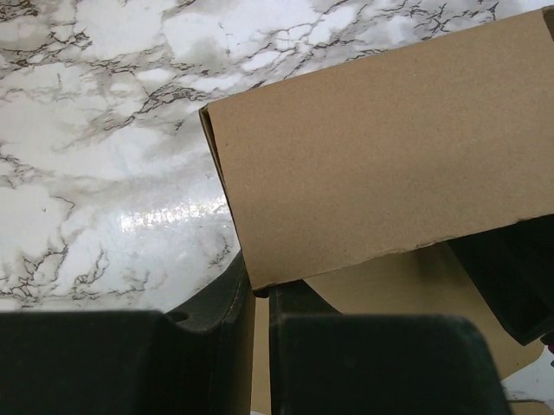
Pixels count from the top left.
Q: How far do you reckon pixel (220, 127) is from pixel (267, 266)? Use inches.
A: 2
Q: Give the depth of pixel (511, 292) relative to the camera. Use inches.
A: 5
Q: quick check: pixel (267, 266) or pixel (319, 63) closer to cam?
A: pixel (267, 266)
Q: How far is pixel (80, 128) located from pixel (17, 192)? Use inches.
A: 2
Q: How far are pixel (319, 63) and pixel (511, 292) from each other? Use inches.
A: 6
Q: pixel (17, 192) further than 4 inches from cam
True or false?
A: true
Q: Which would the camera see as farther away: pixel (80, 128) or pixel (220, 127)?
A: pixel (80, 128)
